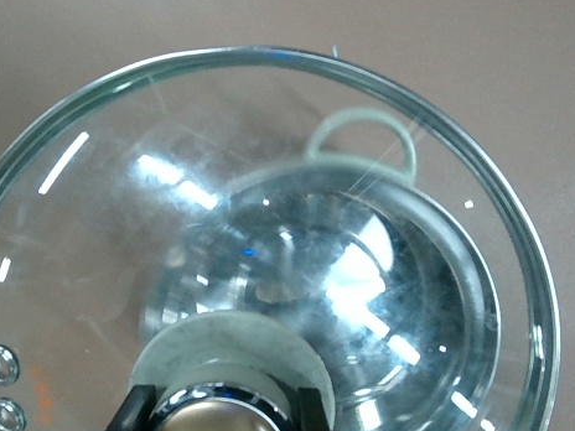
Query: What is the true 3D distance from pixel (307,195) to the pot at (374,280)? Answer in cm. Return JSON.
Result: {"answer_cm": 5.0}
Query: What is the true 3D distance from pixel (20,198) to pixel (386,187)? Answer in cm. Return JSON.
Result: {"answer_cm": 15.2}
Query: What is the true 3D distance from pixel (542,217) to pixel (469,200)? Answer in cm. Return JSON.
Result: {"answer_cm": 11.1}
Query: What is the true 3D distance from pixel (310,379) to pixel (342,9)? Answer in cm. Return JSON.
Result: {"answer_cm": 34.9}
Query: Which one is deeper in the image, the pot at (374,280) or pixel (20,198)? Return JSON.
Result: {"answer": "pot at (374,280)"}
